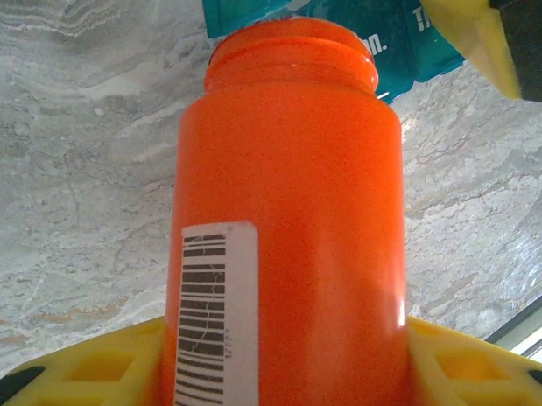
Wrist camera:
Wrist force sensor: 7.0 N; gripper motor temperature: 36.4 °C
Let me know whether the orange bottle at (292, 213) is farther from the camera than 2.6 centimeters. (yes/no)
yes
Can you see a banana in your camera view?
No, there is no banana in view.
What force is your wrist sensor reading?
My wrist force sensor is reading 7.0 N.
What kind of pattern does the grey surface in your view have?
It has streaky, marble-like veins in lighter and darker grey.
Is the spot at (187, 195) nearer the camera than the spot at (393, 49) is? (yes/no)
yes
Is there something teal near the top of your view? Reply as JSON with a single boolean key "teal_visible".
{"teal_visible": true}
